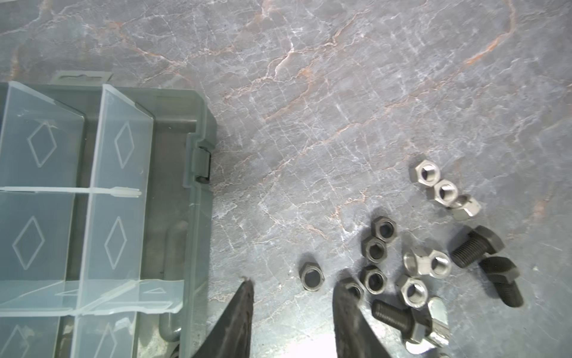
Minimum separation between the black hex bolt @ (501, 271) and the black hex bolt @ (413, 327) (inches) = 3.0
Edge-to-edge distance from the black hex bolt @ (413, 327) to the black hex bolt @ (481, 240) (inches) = 2.3
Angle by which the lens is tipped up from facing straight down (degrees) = 5
